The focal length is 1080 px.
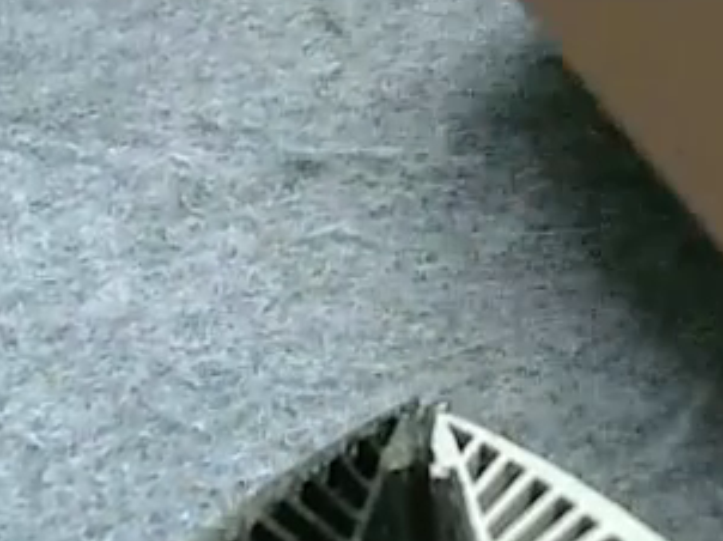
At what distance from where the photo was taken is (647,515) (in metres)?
0.180

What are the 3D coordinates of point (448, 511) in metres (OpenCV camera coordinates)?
(0.010, 0.026, 0.118)

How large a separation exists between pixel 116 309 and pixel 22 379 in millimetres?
20

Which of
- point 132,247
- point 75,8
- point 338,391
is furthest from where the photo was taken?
point 75,8

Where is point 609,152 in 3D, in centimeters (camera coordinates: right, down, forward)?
(5.1, -2.4, 21.8)

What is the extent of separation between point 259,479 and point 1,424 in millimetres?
49

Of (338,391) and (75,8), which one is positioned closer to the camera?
(338,391)

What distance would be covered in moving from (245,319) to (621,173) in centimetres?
8.0

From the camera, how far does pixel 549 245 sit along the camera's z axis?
20.8cm

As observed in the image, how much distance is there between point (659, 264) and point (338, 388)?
0.216 ft

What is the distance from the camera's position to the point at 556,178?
8.49 inches

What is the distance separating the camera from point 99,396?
0.203 metres

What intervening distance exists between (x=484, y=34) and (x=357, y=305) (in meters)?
0.072

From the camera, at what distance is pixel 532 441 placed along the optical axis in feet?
0.619

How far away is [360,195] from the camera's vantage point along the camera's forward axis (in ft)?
0.717

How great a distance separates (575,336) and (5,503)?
104 mm

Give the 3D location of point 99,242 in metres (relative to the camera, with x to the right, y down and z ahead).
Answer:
(-0.051, -0.005, 0.219)

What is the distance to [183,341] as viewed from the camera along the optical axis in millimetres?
206

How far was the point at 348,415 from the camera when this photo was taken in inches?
7.68

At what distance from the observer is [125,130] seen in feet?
0.765

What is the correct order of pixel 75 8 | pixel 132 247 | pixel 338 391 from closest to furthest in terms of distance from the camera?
pixel 338 391
pixel 132 247
pixel 75 8

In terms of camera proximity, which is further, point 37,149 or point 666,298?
point 37,149
